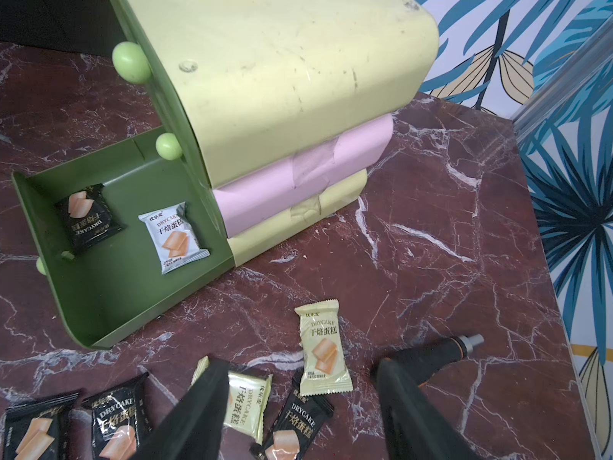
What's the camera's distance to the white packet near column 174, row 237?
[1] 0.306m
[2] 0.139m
1
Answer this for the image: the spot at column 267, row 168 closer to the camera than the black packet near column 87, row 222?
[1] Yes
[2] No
1
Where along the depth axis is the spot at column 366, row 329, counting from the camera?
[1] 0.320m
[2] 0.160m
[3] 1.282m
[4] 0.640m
1
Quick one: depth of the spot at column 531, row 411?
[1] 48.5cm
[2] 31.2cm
2
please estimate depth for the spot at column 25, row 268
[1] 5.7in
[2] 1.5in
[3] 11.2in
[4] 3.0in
3
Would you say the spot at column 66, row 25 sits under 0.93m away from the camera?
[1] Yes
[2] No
1
